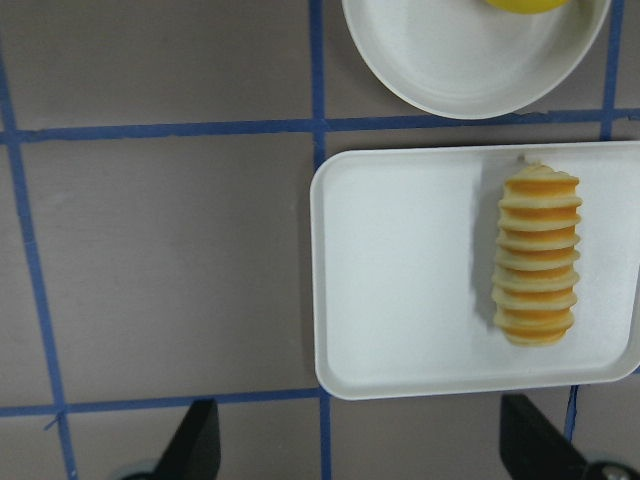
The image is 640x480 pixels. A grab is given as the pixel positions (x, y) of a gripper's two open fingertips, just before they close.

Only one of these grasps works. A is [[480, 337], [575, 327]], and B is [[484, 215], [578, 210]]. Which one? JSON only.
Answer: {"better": "B", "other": "slips"}

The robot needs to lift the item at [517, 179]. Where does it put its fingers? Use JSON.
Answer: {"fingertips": [[482, 257], [581, 250]]}

